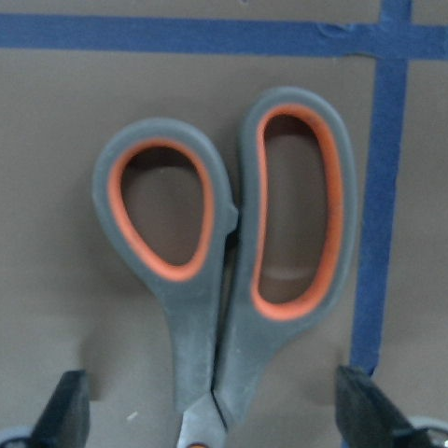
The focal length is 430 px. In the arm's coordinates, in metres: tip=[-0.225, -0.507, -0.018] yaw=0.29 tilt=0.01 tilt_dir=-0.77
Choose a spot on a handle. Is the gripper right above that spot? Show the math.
Handle: at (259, 327)
Going straight down, the gripper lands at: (209, 381)
Offset right in the picture ~ 0.015 m
Offset up in the picture ~ 0.027 m
Picture right, in the arm's axes = (cos(yaw), sin(yaw)) = (cos(0.29), sin(0.29)) = (0.958, 0.286)
Picture up, in the arm's axes = (-sin(yaw), cos(yaw)) = (-0.286, 0.958)
Move = offset right * picture right + offset up * picture up = 0.015 * (0.958, 0.286) + 0.027 * (-0.286, 0.958) = (0.007, 0.030) m
Target = tip + move = (-0.225, -0.507) + (0.007, 0.030) = (-0.218, -0.477) m
Length of the move = sqrt(0.007**2 + 0.030**2) = 0.031 m
Lined up (within 0.02 m)? 0.031 >= 0.02, so no
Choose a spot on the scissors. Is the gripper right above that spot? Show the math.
Scissors: at (219, 359)
Going straight down, the gripper lands at: (209, 381)
Offset right in the picture ~ 0.003 m
Offset up in the picture ~ 0.016 m
Picture right, in the arm's axes = (cos(yaw), sin(yaw)) = (cos(0.29), sin(0.29)) = (0.958, 0.286)
Picture up, in the arm's axes = (-sin(yaw), cos(yaw)) = (-0.286, 0.958)
Move = offset right * picture right + offset up * picture up = 0.003 * (0.958, 0.286) + 0.016 * (-0.286, 0.958) = (-0.002, 0.016) m
Target = tip + move = (-0.225, -0.507) + (-0.002, 0.016) = (-0.227, -0.491) m
Length of the move = sqrt((-0.002)**2 + 0.016**2) = 0.016 m
Lined up (within 0.02 m)? 0.016 < 0.02, so yes
